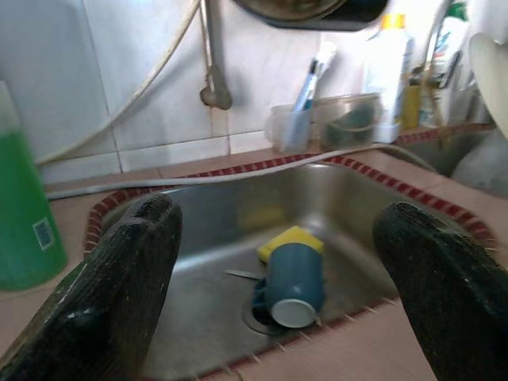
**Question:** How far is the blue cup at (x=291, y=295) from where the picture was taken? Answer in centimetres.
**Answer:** 40.5 centimetres.

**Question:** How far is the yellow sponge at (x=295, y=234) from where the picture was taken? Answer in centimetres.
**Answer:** 57.4 centimetres.

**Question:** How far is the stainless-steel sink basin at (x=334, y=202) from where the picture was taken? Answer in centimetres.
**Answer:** 57.2 centimetres.

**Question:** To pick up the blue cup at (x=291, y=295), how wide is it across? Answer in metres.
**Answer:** 0.081 metres.

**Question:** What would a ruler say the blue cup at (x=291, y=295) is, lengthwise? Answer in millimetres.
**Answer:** 115 millimetres.

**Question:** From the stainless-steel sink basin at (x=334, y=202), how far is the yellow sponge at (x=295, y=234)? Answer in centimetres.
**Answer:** 9.0 centimetres.

